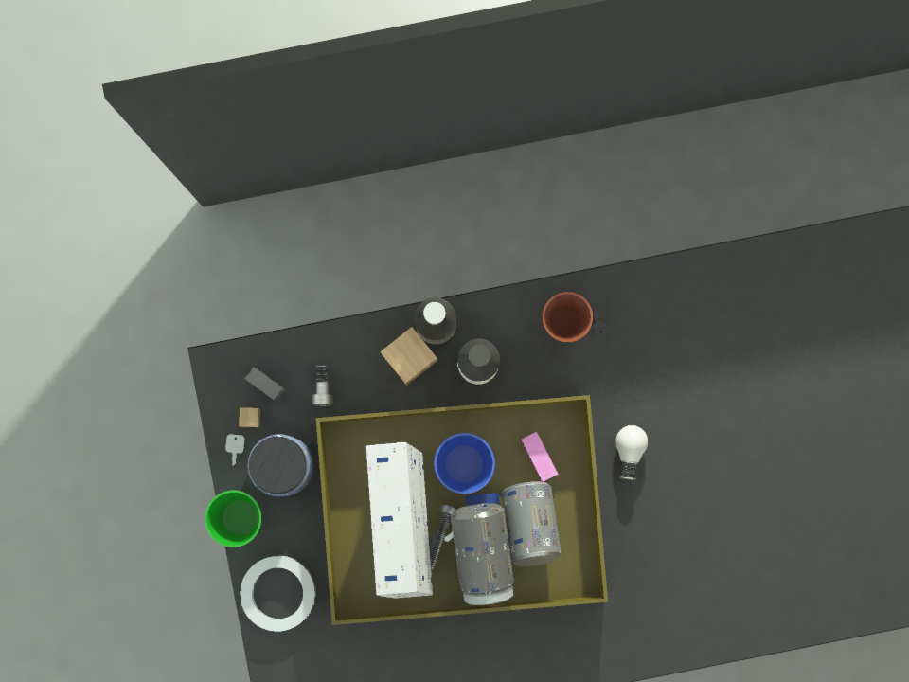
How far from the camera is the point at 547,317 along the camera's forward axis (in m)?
3.016

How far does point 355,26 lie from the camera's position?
3837mm

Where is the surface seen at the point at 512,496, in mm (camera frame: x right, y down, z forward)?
(85, 226, 2962)

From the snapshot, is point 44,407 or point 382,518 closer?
point 382,518

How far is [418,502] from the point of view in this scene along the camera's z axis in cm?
289.9

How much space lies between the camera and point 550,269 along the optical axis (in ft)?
12.476

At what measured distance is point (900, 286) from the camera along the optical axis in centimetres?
305.4

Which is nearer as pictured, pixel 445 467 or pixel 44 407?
pixel 445 467

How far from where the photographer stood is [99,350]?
149.35 inches

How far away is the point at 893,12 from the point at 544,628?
112.9 cm

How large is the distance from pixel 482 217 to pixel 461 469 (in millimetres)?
889

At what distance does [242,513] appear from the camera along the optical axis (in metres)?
3.028

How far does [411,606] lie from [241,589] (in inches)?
9.89

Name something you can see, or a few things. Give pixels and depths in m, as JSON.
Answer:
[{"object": "bolt", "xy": [440, 531], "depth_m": 2.981}, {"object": "box", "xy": [399, 521], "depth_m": 2.815}]

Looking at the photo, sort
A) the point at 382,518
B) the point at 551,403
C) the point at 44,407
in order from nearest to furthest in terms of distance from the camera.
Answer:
1. the point at 382,518
2. the point at 551,403
3. the point at 44,407

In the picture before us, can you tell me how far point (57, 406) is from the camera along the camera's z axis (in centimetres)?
378.6

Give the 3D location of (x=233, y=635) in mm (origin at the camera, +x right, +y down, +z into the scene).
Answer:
(-407, 541, 3755)

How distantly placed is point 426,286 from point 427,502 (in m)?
0.844
